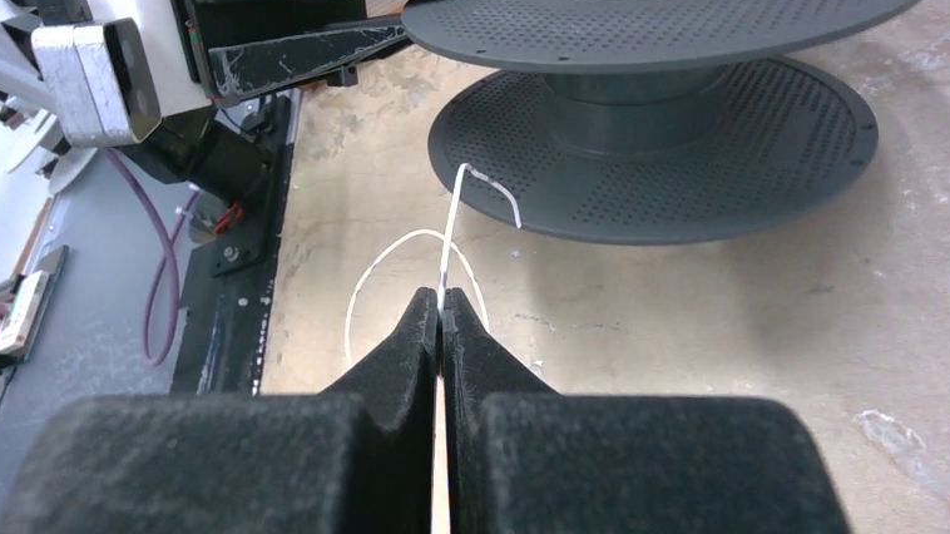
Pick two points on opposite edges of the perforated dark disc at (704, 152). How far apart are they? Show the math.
Physical span ≈ 17.5 cm
Opposite edges: (433, 165), (875, 144)
Apparent span = √((875 − 433)² + (165 − 144)²) = 442 px
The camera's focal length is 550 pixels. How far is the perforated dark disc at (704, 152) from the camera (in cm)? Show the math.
Distance from the camera = focal length × physical span / apparent span = 550 × 17.5 / 442 = 21.8 cm
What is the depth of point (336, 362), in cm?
38.4
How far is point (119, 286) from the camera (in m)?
0.618
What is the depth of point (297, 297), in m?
0.439
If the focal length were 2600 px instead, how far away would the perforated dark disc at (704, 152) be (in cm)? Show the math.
Distance from the camera = focal length × physical span / apparent span = 2600 × 17.5 / 442 = 102.9 cm
